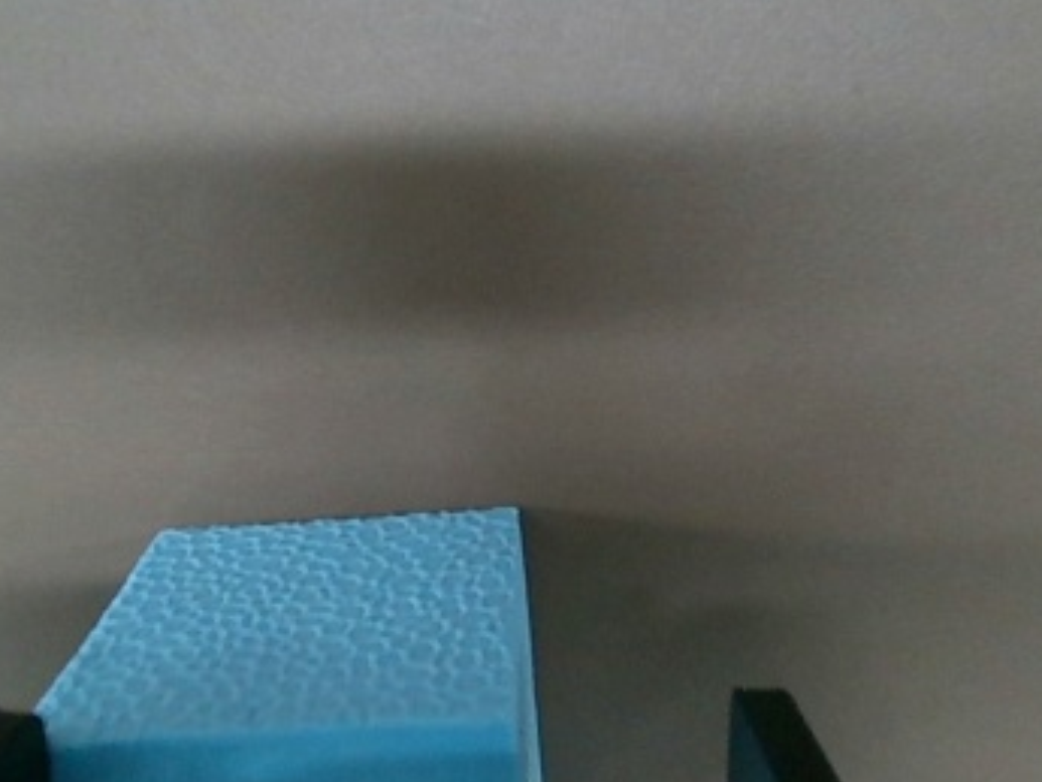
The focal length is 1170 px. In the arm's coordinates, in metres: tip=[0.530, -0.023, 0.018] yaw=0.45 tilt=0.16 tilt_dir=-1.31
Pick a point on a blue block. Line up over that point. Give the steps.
Blue block: at (303, 771)
Spot straight below the gripper: (389, 712)
Error right in the picture: about -0.006 m
Error up in the picture: about 0.014 m (measured in the arm's xy plane; from this camera angle, the point appears below the landing spot)
Picture right, in the arm's axes = (cos(yaw), sin(yaw)) = (cos(0.45), sin(0.45)) = (0.900, 0.435)
Picture up, in the arm's axes = (-sin(yaw), cos(yaw)) = (-0.435, 0.900)
Move = error right * picture right + error up * picture up = -0.006 * (0.900, 0.435) + 0.014 * (-0.435, 0.900) = (-0.011, 0.010) m
Goal = tip + move = (0.530, -0.023) + (-0.011, 0.010) = (0.519, -0.013) m
Distance to move = sqrt((-0.011)^2 + 0.010^2) = 0.015 m
Lined up before moving (within 0.02 m)? 0.015 < 0.02, so yes
